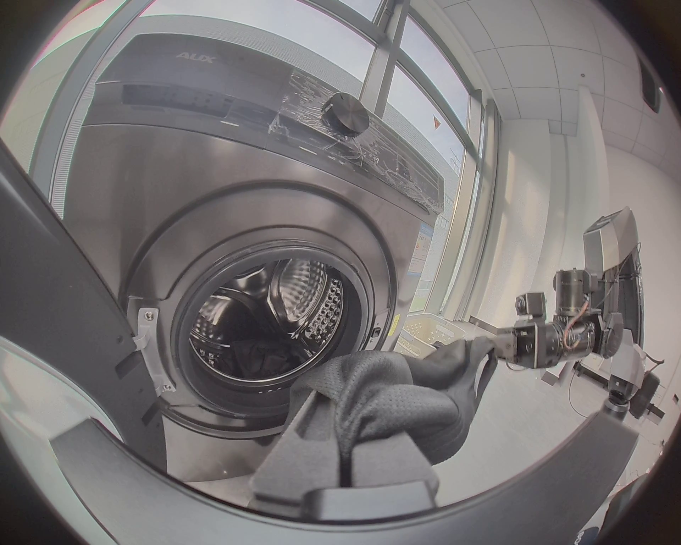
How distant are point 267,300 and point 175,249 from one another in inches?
15.64

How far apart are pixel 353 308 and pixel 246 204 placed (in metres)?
0.263

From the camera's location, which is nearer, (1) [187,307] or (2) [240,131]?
(2) [240,131]

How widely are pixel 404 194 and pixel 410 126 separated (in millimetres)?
1228

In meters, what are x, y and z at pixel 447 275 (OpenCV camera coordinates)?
(1.169, 0.037, 1.826)

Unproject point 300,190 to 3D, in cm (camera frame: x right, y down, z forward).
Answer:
(-4.6, -9.6, 20.3)

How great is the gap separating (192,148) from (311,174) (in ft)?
0.425

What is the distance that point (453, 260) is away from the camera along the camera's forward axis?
5.851ft

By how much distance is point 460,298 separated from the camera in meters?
1.830

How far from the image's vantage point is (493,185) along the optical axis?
1.649 m

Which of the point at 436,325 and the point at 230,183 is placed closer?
the point at 230,183

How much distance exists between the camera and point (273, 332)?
0.557 metres

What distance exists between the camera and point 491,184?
160.5 cm

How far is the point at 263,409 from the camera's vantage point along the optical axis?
275 millimetres

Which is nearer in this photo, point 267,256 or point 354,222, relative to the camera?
point 267,256

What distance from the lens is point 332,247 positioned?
25.9 centimetres

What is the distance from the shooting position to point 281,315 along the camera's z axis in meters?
0.576
